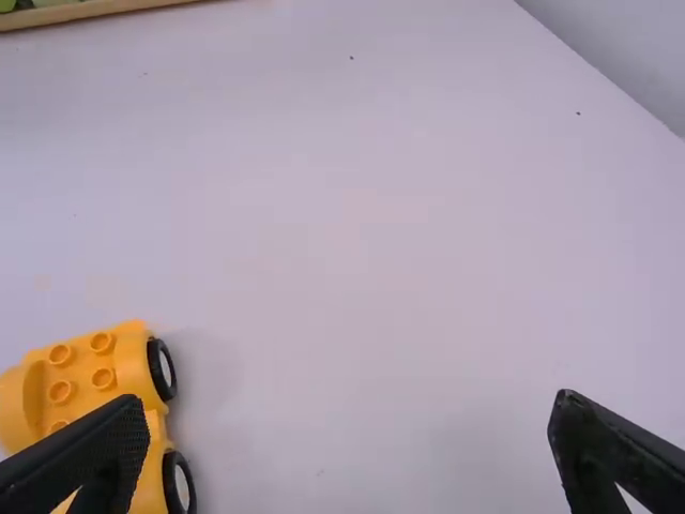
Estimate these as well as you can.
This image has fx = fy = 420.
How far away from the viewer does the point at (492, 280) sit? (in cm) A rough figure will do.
23 cm
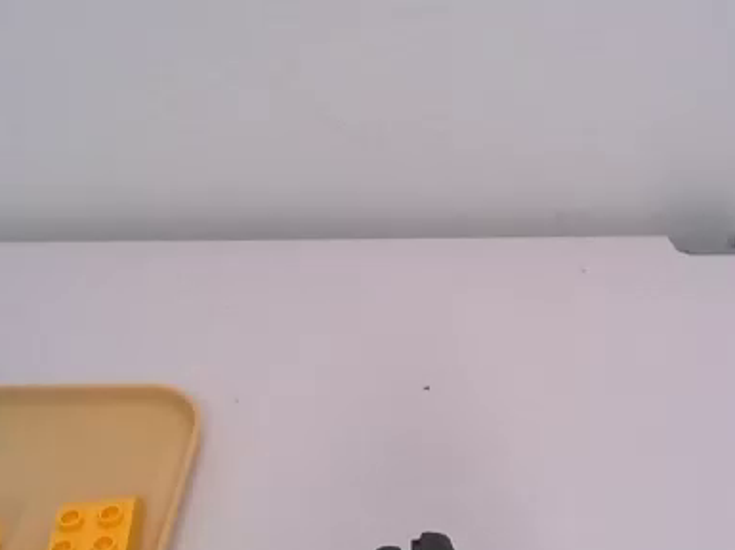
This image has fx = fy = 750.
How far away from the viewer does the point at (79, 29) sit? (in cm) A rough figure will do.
53 cm
